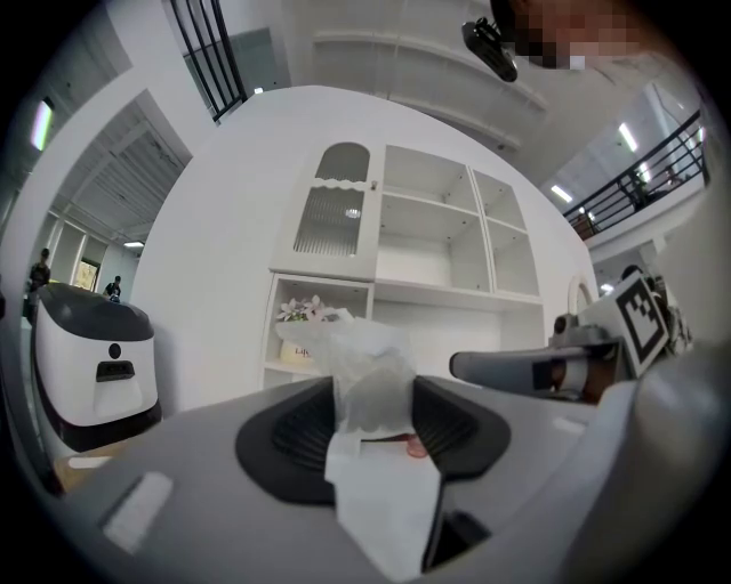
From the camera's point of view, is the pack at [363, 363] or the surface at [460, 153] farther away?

The surface at [460, 153].

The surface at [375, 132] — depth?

0.876 m.

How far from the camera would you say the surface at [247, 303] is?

0.637 m.

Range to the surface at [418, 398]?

0.082 m.

